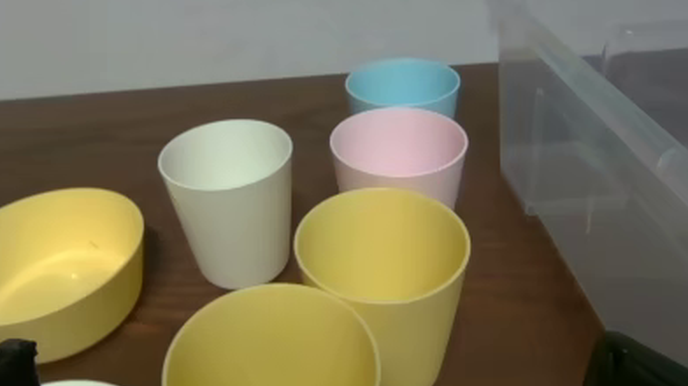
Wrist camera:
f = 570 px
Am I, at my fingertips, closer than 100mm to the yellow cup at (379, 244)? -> No.
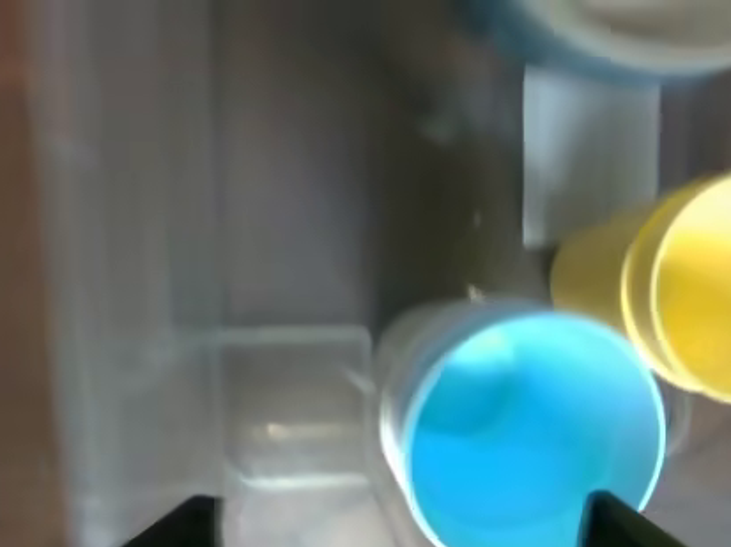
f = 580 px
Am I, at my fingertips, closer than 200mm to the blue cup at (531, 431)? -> Yes.
